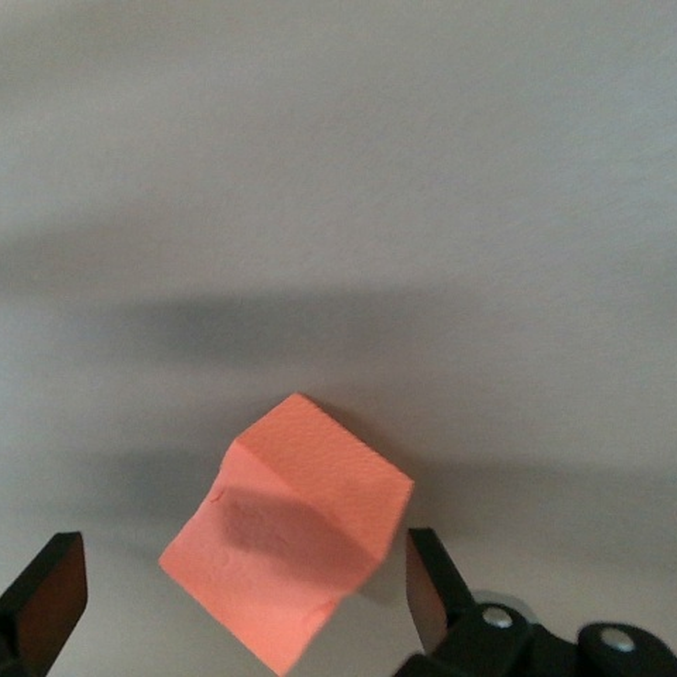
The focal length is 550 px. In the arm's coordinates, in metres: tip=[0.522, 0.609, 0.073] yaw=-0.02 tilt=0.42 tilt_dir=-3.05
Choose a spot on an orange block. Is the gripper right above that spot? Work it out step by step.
Orange block: pixel (288, 542)
Where the gripper would land: (276, 508)
Error right in the image ≈ 0.005 m
Error up in the image ≈ -0.011 m
Image right, in the arm's axes = (cos(yaw), sin(yaw)) = (cos(-0.02), sin(-0.02)) = (1.000, -0.020)
Image up, in the arm's axes = (-sin(yaw), cos(yaw)) = (0.020, 1.000)
Move = error right · image right + error up · image up = 0.005 · (1.000, -0.020) + (-0.011) · (0.020, 1.000) = (0.005, -0.011) m
Goal = tip + move = (0.522, 0.609) + (0.005, -0.011) = (0.527, 0.598) m
Distance to move = √(0.005² + (-0.011)²) = 0.012 m
Lined up (within 0.02 m)? 0.012 < 0.02, so yes
